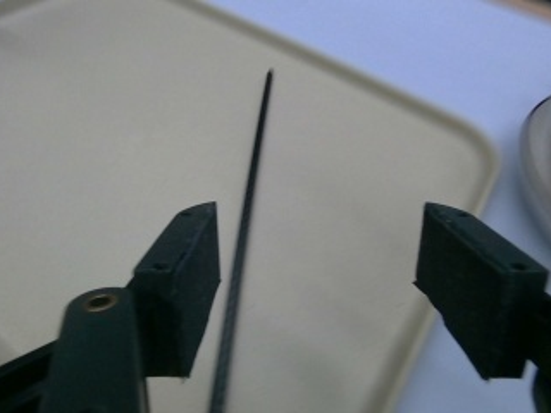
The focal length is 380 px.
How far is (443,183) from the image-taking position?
0.222 metres

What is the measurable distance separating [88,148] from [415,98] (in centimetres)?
21.3

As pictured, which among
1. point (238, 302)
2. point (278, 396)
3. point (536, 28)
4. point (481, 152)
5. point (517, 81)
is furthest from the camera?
point (536, 28)

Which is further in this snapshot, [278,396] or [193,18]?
[193,18]

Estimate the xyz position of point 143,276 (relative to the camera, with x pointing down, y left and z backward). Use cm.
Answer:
(1.3, 2.4, -7.0)

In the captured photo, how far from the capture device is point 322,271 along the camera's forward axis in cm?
18.4

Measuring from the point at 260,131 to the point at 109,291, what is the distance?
18.2 centimetres

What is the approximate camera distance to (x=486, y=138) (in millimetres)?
232

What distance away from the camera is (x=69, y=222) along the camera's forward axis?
19.6cm

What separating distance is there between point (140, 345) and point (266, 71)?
9.83 inches

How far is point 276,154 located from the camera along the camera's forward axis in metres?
0.229

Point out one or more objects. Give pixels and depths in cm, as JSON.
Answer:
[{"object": "tray", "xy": [52, 129], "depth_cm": 23.4}, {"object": "chopstick", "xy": [255, 172], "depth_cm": 21.9}]

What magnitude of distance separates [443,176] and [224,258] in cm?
14.0

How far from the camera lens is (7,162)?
0.712ft

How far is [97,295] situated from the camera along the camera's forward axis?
0.069 metres

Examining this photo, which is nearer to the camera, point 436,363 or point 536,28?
point 436,363

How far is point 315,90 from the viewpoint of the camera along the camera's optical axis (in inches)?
10.54

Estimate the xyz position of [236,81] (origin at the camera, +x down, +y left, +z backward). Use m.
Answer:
(-0.090, 0.028, -0.270)
